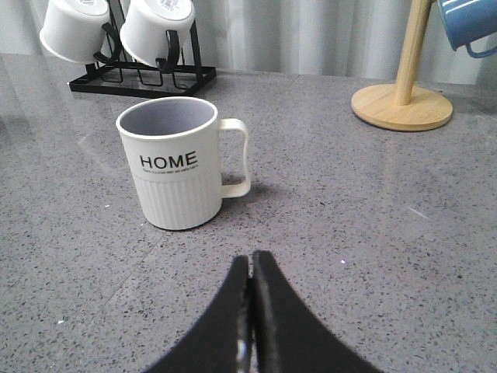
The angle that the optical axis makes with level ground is 35°.
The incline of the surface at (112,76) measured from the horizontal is 3°.
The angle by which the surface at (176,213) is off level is 87°.
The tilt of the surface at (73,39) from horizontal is 71°.
